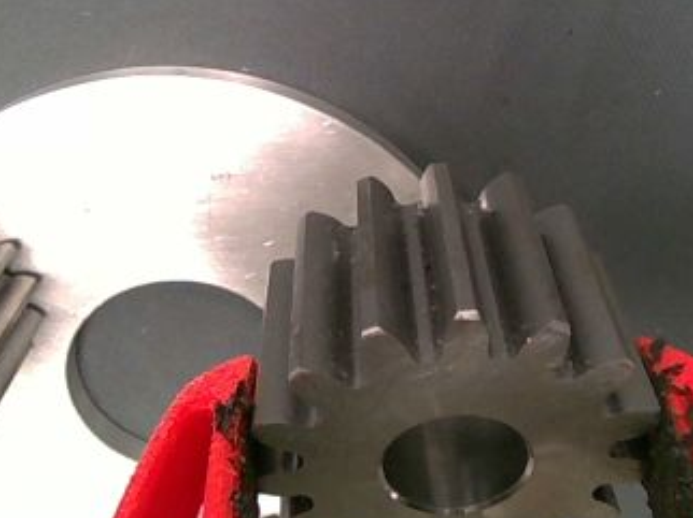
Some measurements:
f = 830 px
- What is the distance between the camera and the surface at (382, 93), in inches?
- Roughly 6.5in from the viewpoint.
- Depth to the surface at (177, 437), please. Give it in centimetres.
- Somewhere near 8.2cm.
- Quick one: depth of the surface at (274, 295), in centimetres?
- The surface at (274, 295) sits about 9.4cm away.
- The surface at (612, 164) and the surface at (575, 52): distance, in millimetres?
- Somewhere around 26mm.
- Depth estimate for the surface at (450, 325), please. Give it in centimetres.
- It's 7.7cm away.
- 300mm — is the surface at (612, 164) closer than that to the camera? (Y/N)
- Y
